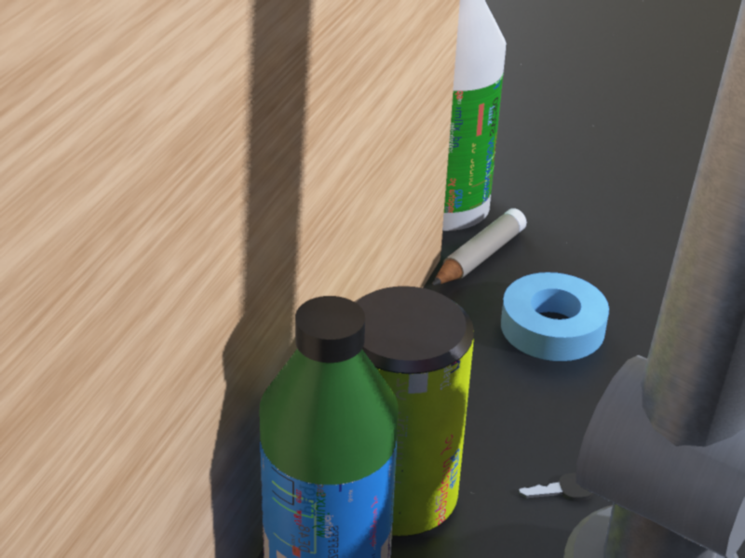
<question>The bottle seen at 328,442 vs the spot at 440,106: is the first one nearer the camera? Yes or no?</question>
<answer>yes</answer>
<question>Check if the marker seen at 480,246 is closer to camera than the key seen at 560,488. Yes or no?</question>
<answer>no</answer>
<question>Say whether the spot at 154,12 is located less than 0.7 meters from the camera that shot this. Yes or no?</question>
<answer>yes</answer>
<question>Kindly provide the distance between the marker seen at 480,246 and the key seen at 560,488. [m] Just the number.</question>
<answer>0.212</answer>
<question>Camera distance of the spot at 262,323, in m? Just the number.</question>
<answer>0.581</answer>
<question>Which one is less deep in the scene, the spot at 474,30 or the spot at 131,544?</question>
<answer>spot at 131,544</answer>
